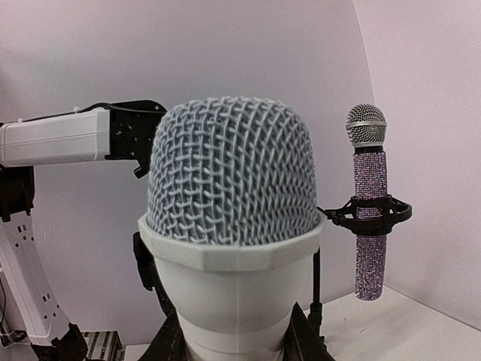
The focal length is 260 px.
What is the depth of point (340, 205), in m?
0.62
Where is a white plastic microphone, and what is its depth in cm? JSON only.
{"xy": [231, 225], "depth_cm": 4.9}
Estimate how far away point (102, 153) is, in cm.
23.6
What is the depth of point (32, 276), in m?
0.27
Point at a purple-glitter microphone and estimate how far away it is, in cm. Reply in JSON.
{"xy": [366, 122], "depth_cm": 25.8}
